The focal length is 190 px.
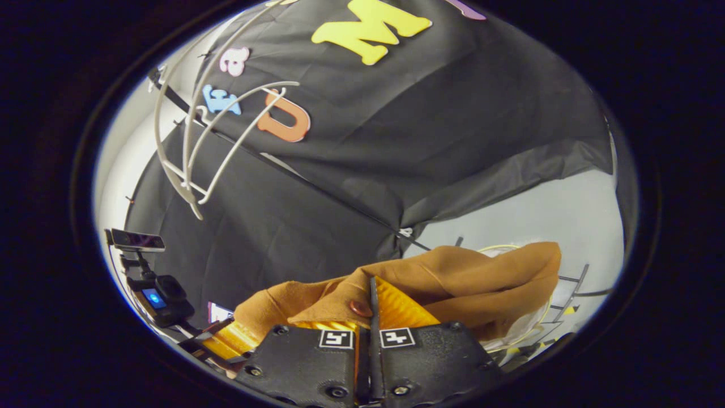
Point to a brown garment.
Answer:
[453,283]

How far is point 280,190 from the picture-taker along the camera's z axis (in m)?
0.97

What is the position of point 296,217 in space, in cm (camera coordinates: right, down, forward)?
(-43.4, 6.4, 111.2)

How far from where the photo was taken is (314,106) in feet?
2.18

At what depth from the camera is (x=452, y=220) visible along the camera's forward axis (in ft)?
3.87

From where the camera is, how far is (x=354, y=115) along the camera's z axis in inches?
26.96

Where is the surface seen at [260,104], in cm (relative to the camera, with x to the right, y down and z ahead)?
(-51.1, -58.1, 64.6)

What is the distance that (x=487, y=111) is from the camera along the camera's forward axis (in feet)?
1.68

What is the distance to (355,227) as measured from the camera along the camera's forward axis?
1.17 m

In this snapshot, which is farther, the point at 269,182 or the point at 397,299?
the point at 269,182

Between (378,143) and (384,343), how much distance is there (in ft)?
2.81

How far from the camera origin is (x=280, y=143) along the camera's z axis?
0.88m

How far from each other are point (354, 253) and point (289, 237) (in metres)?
0.47

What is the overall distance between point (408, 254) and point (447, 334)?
132.2 cm

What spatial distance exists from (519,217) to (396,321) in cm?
110.0

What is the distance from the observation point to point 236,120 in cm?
73.6

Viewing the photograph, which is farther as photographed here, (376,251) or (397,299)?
(376,251)

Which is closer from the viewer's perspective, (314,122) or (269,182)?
(314,122)
